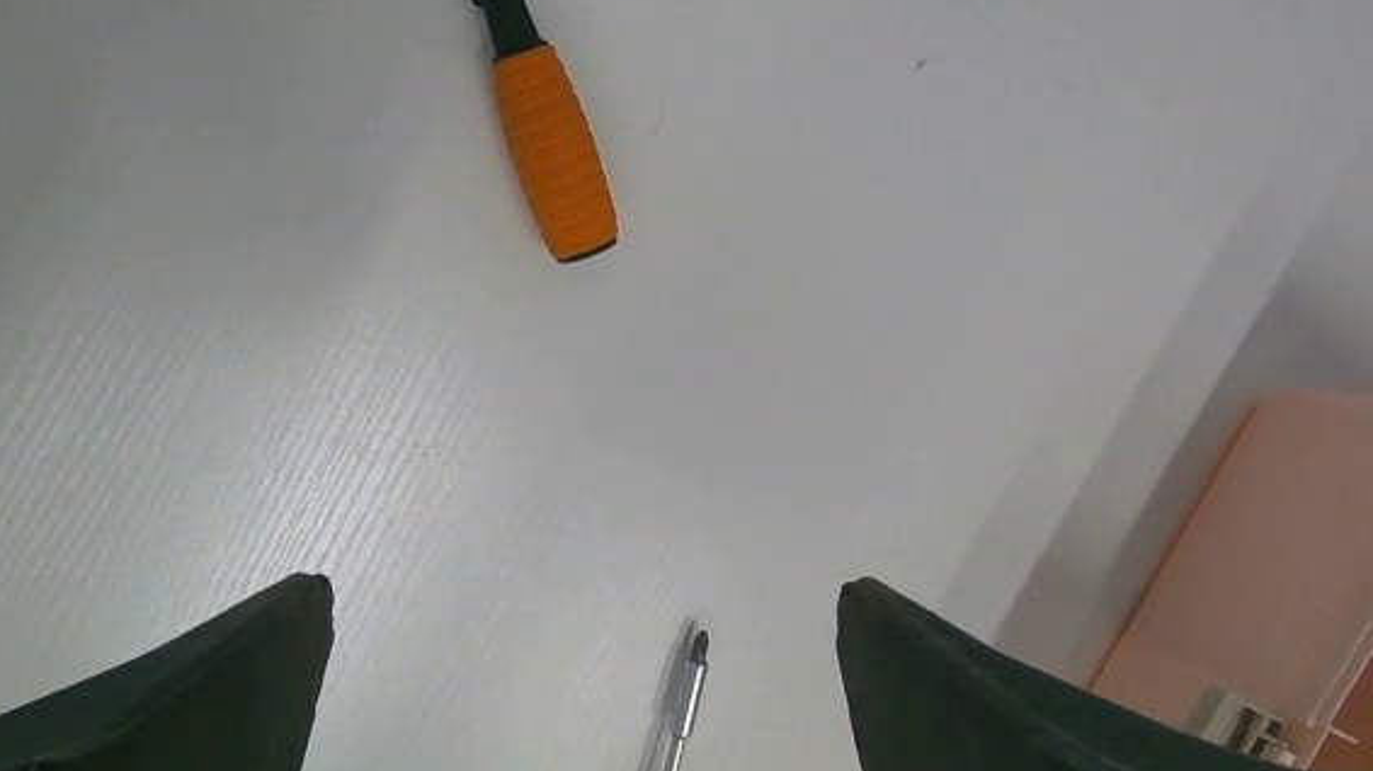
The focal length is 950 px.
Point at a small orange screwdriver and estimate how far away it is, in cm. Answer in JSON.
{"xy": [554, 151], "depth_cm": 28.8}
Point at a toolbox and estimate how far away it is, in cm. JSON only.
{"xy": [1277, 587], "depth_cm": 43.1}
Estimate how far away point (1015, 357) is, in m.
0.414
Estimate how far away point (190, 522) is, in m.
0.296
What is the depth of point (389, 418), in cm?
31.2
